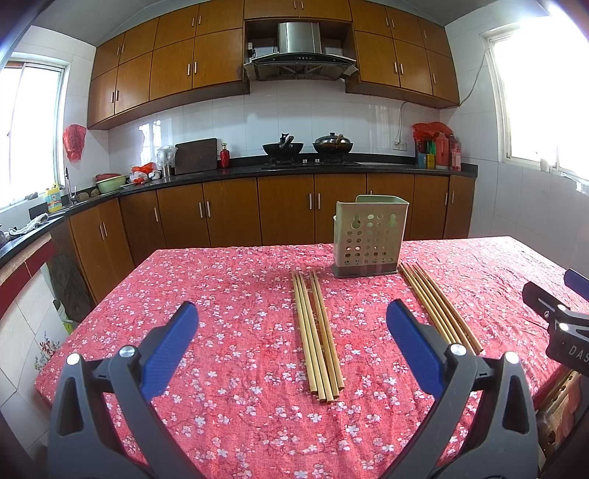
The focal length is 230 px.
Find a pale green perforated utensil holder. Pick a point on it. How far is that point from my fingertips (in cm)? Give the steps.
Where the fingertips would meet: pixel (293, 299), depth ≈ 13.1 cm
Pale green perforated utensil holder: pixel (370, 235), depth ≈ 37.8 cm
Ahead = object depth - fingertip depth = 37.8 - 13.1 = 24.7 cm
Right of the fingertips ≈ 13.3 cm
Down from the fingertips ≈ -4.3 cm
Total distance = √(ahead² + right² + down²) = √(24.7² + 13.3² + (-4.3)²) = 28.4 cm
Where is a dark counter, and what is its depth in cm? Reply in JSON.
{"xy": [257, 172], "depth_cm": 140.5}
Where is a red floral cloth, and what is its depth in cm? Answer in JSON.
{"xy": [228, 294], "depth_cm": 36.4}
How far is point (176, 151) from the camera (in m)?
1.738
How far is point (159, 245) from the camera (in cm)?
151.9
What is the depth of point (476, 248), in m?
0.494
